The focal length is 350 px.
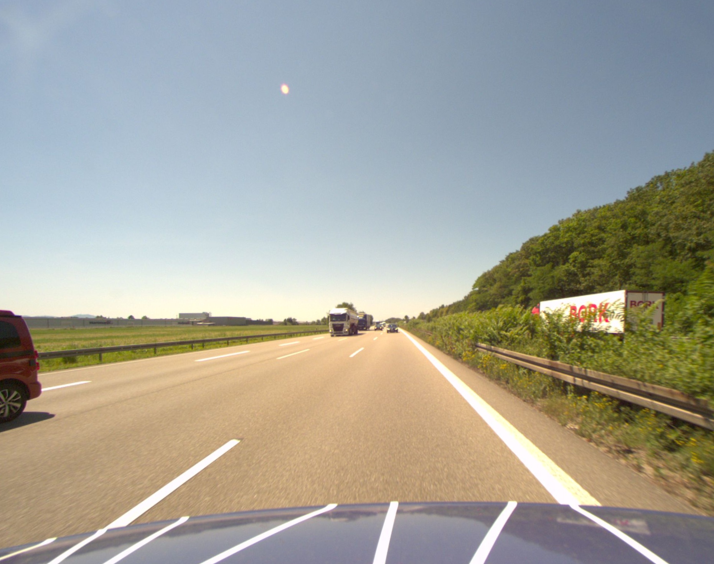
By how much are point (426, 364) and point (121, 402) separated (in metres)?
9.24

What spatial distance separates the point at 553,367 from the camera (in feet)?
22.8

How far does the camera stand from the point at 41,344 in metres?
7.45

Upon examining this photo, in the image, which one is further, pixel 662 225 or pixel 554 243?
pixel 554 243

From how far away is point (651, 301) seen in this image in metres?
18.9

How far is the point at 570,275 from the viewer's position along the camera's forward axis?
64.0 m

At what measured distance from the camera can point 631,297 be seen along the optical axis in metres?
20.8

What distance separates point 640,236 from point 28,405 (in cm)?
6274

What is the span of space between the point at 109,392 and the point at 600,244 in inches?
3009

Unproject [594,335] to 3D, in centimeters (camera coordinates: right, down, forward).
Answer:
(477, 107, 644)

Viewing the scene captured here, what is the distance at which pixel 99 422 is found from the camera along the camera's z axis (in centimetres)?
669

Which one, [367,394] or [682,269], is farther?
[682,269]

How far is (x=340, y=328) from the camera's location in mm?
46874

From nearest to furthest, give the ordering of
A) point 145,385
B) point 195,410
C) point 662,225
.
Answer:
1. point 195,410
2. point 145,385
3. point 662,225

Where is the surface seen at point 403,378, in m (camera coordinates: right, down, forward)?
(1.41, 2.86, 9.95)

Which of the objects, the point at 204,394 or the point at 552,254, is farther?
the point at 552,254

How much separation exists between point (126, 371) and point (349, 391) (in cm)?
1132

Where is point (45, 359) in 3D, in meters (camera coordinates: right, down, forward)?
(-6.04, 1.59, 7.43)

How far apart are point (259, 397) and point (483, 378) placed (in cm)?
599

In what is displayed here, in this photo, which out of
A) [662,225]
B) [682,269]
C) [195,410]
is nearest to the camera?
[195,410]

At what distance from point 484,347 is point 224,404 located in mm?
8582

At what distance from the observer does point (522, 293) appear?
7546 cm

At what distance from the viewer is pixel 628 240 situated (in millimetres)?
47740
